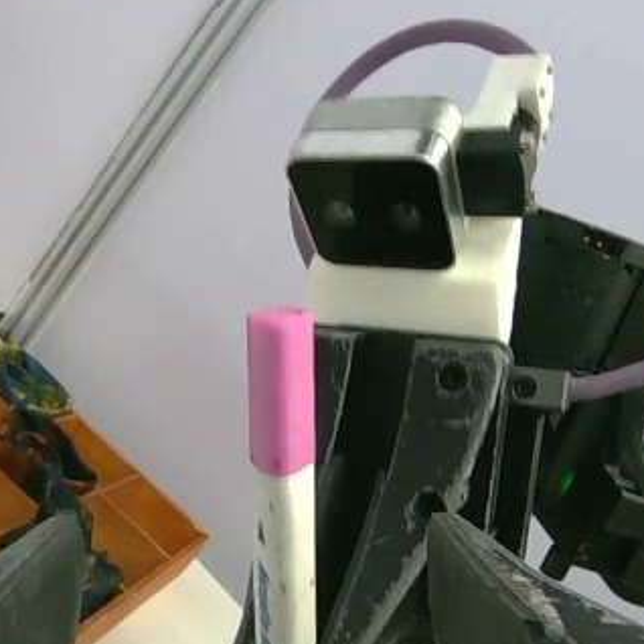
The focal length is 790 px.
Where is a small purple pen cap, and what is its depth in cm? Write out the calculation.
Location: (282, 335)
Edges: (281, 308), (281, 476)
Size in the image = 476 − 308 = 168 px
True size ≈ 3.1 cm
Depth = focal length × true size ÷ size in the image = 790 × 3.1 ÷ 168 = 14.6 cm
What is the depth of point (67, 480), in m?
0.601
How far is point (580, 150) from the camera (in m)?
0.721
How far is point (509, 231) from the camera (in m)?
0.213
